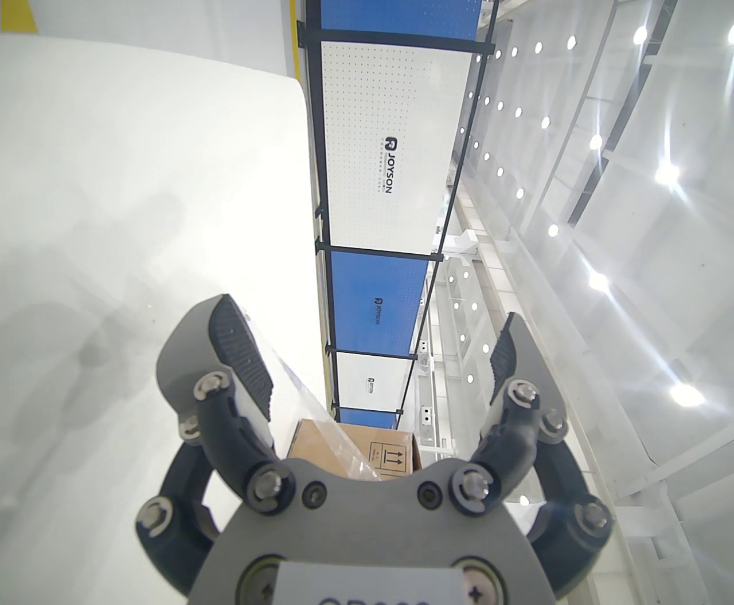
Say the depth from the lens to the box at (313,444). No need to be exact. The camera is 0.4 m from the box at (313,444).
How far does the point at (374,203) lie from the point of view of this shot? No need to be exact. Maybe 2.3 m.
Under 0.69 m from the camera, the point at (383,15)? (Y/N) N
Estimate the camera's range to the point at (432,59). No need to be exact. Around 1.6 m.
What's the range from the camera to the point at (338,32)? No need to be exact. Roughly 1.5 m.
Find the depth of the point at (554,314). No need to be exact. Close to 8.6 m.
